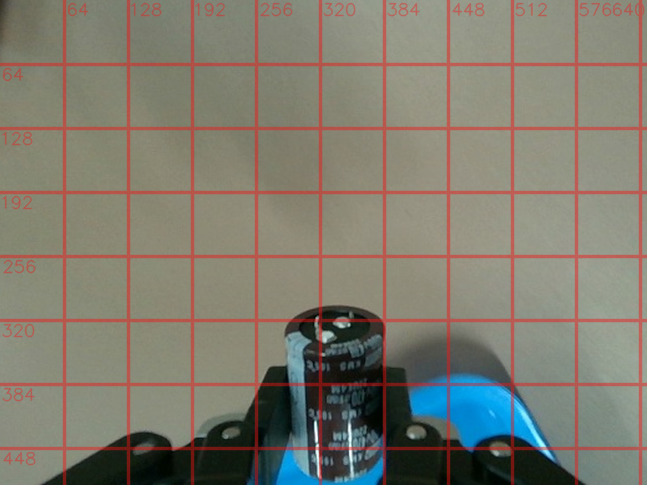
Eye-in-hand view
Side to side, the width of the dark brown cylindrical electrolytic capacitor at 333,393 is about 27 mm.
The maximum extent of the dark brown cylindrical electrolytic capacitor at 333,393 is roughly 52 mm.
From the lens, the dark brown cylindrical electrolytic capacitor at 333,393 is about 135 mm away.
